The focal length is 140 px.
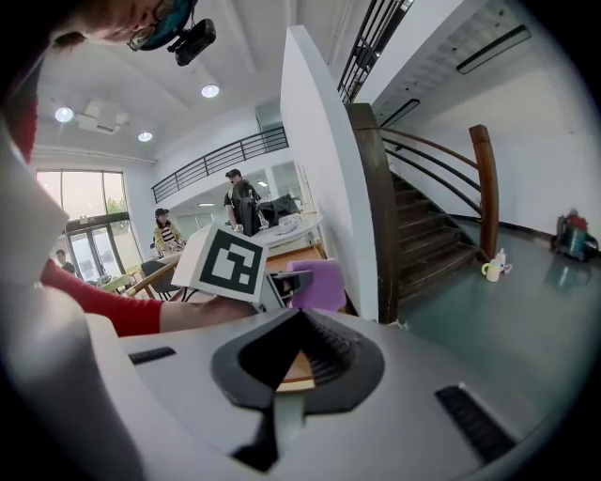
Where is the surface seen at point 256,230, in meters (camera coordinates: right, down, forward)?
(-0.310, -0.057, 0.928)

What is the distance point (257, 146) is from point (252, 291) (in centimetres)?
483.2

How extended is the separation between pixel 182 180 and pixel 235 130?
2456 mm

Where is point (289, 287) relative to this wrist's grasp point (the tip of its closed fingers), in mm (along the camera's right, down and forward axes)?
(-13, 22, 103)

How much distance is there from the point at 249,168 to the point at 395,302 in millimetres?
4512

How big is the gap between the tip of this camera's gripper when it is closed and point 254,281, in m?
0.052

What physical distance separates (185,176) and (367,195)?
18.539 ft

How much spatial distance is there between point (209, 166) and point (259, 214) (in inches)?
171.93

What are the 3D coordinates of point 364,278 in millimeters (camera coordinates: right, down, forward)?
(317, 202, 677)

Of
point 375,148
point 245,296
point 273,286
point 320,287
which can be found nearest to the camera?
point 245,296

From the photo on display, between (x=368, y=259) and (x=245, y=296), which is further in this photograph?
(x=368, y=259)

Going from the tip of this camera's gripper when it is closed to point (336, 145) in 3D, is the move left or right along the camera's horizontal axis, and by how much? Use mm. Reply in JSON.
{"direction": "right", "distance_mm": 151}

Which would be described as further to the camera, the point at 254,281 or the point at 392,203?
the point at 392,203

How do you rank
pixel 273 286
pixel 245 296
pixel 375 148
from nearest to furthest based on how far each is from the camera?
pixel 245 296, pixel 273 286, pixel 375 148

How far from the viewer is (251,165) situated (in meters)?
3.807

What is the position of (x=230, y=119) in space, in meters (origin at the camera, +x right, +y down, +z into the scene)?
(-2.354, -3.892, 3.508)

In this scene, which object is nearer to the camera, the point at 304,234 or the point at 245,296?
the point at 245,296

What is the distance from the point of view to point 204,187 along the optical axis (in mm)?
3872

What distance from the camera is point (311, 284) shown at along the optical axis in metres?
0.250

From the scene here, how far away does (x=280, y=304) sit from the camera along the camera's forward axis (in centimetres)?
17.4

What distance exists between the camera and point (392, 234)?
2.047ft

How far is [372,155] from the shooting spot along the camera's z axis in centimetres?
53.9

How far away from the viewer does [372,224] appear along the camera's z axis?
0.610m

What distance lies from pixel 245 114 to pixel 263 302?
5612 millimetres

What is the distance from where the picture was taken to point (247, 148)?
375.4cm

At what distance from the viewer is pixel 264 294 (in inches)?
6.37
